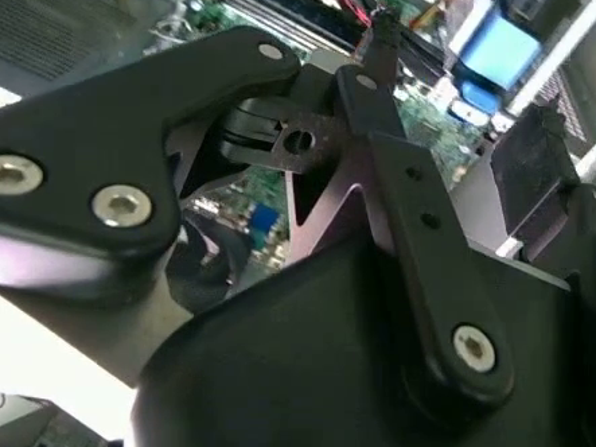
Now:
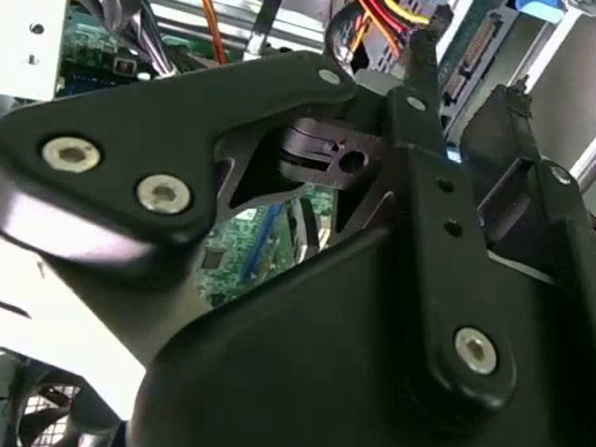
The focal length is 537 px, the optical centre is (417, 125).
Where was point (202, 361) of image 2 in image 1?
on the gripper
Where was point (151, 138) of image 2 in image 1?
on the gripper
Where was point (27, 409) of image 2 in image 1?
hidden
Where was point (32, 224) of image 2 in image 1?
out of view
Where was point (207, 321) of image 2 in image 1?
on the gripper
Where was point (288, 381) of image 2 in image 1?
on the gripper
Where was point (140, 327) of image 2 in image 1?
on the gripper
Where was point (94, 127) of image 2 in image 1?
on the gripper
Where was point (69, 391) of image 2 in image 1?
hidden
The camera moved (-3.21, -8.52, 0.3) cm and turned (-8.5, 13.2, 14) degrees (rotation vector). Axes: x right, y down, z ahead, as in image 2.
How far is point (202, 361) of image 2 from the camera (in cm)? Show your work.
Same point in image 1: it moves with the camera, so can't triangulate
Estimated depth ~ 5.5 cm
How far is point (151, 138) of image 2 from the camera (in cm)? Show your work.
Same point in image 1: it moves with the camera, so can't triangulate
Estimated depth ~ 7.3 cm
